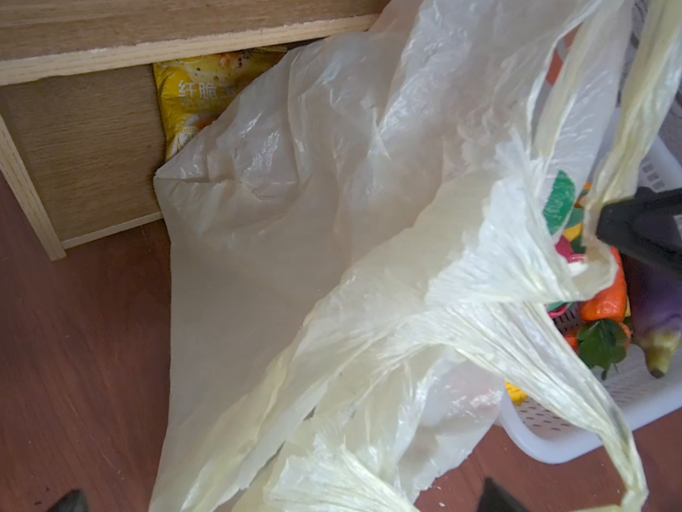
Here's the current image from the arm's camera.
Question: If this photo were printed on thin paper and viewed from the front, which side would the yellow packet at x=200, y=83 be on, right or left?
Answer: left

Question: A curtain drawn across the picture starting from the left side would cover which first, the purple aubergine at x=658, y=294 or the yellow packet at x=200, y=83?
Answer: the yellow packet

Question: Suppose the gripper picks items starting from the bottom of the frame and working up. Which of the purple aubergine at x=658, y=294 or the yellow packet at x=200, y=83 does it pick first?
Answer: the purple aubergine

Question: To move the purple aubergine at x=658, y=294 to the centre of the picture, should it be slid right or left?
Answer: left

